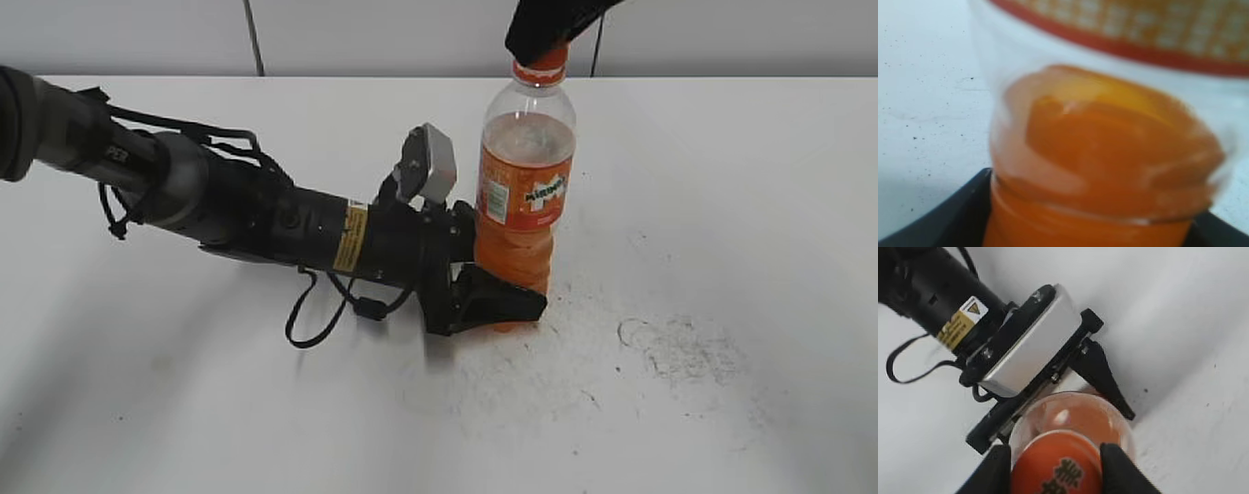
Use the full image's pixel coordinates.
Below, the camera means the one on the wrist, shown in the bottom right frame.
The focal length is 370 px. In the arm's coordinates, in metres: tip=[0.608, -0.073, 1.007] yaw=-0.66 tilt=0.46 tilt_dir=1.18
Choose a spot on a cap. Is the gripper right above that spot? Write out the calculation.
Cap: pixel (1056, 483)
Going straight down, the gripper lands at: (1056, 474)
Offset right in the image ≈ 0.001 m
Offset up in the image ≈ -0.002 m
Image right, in the arm's axes = (cos(yaw), sin(yaw)) = (cos(-0.66), sin(-0.66)) = (0.790, -0.613)
Image up, in the arm's axes = (-sin(yaw), cos(yaw)) = (0.613, 0.790)
Move = offset right × image right + offset up × image up = 0.001 × (0.790, -0.613) + (-0.002) × (0.613, 0.790) = (0.000, -0.002) m
New position = tip + move = (0.608, -0.073) + (0.000, -0.002) = (0.608, -0.075) m
Length of the move = √(0.000² + (-0.002)²) = 0.002 m
Lined up (within 0.02 m)? 0.002 < 0.02, so yes
